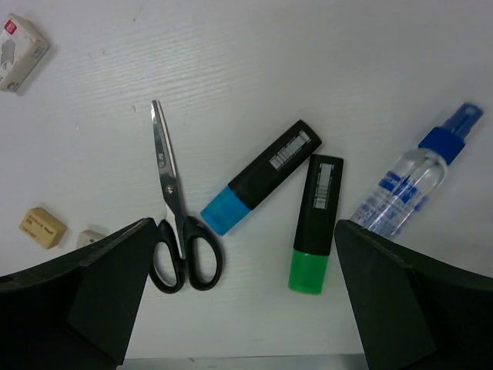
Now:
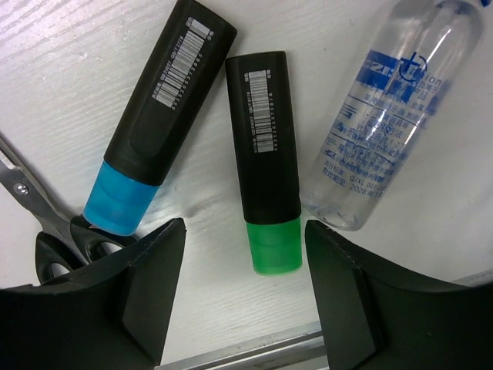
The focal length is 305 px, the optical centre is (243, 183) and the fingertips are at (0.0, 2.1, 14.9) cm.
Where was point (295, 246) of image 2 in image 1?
[320, 276]
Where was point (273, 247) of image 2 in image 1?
[305, 272]
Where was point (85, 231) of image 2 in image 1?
[192, 227]
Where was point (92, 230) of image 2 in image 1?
[197, 226]
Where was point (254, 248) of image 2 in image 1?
[293, 270]
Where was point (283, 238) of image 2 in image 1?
[314, 267]
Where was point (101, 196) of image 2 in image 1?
[216, 205]
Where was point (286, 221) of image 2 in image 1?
[320, 255]
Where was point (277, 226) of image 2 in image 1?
[313, 257]
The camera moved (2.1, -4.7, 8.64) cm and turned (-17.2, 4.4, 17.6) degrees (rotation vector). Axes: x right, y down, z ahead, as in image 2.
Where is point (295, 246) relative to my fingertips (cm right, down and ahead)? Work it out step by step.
In image 1: (320, 276)
Lens distortion: small
Without the rotation = (320, 276) rotated by (17.2, -4.4, -17.6) degrees = (303, 160)
Disparity in y = 160 − 246 = -86 px
Pixels from centre = 160 − 183 = -23 px
Depth = (focal length × move down − pixels from centre × move ahead) ÷ disparity = (305 × (-4.7) − (-23) × 8.64) ÷ (-86) = (-1433.5 − (-198.72)) ÷ (-86) = -1234.78 ÷ (-86) = 14.4 cm
Right of the camera = (x − centre x) × depth ÷ focal length = (295 − 243) × 14.4 ÷ 305 = 2.5 cm
Down from the camera = (y − centre y) × depth ÷ focal length = (246 − 183) × 14.4 ÷ 305 = 3.0 cm
From the fingertips = (right, down, depth) − fingertips = (2.5, 3.0, 14.4) − (0.0, 2.1, 14.9) = (2.5, 0.9, -0.5) cm
Between the fingers? maybe
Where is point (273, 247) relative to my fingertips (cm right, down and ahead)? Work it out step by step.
In image 1: (305, 272)
Lens distortion: small
Without the rotation = (305, 272) rotated by (17.2, -4.4, -17.6) degrees = (289, 161)
Disparity in y = 161 − 247 = -86 px
Pixels from centre = 161 − 183 = -22 px
Depth = (focal length × move down − pixels from centre × move ahead) ÷ disparity = (305 × (-4.7) − (-22) × 8.64) ÷ (-86) = (-1433.5 − (-190.08)) ÷ (-86) = -1243.42 ÷ (-86) = 14.5 cm
Right of the camera = (x − centre x) × depth ÷ focal length = (273 − 243) × 14.5 ÷ 305 = 1.4 cm
Down from the camera = (y − centre y) × depth ÷ focal length = (247 − 183) × 14.5 ÷ 305 = 3.0 cm
From the fingertips = (right, down, depth) − fingertips = (1.4, 3.0, 14.5) − (0.0, 2.1, 14.9) = (1.4, 0.9, -0.4) cm
Between the fingers? yes
